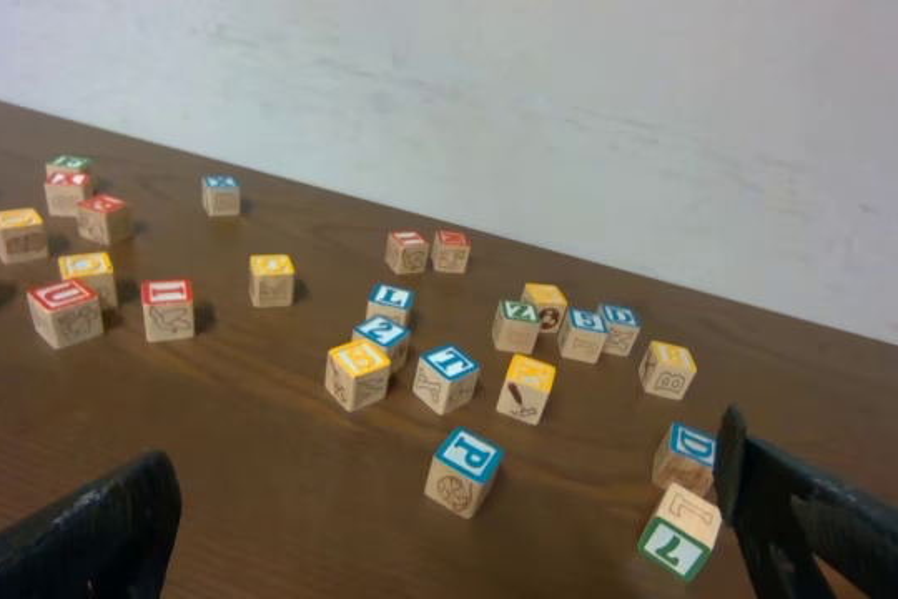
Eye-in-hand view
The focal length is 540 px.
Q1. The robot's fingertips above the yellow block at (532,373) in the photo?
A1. No.

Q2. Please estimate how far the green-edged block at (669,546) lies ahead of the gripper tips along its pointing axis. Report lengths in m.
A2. The forward offset of the green-edged block at (669,546) from the gripper's fingertips along the approach axis is 0.133 metres.

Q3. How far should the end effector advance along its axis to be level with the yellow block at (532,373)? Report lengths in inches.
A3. Counting only the direction the gripper points, the yellow block at (532,373) is ahead of the jaw tips by 9.3 inches.

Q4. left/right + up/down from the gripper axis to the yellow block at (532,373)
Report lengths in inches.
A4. The sideways and vertical offset from the gripper's axis to the yellow block at (532,373) is 2.4 inches right and 4.9 inches down.

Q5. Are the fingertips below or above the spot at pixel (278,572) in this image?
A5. In the image, the fingertips are above the spot at pixel (278,572).

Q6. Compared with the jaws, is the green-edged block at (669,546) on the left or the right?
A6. The green-edged block at (669,546) lies to the gripper's right.

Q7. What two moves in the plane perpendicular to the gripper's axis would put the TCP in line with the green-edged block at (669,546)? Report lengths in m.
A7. Aligning the claw with the green-edged block at (669,546) in gripper coordinates takes 0.120 metres right and 0.167 metres down.

